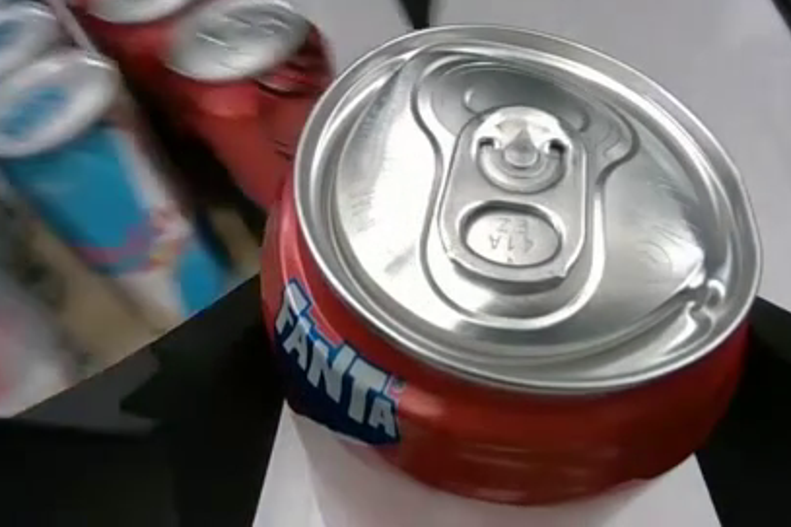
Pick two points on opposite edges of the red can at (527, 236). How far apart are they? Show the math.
Real size ≈ 6.0 cm
Opposite edges: (430, 482), (600, 54)
Apparent size = √((600 - 430)² + (482 - 54)²) = 461 px
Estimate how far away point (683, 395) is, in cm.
6.6
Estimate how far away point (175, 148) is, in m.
0.258
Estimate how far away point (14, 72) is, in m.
0.223
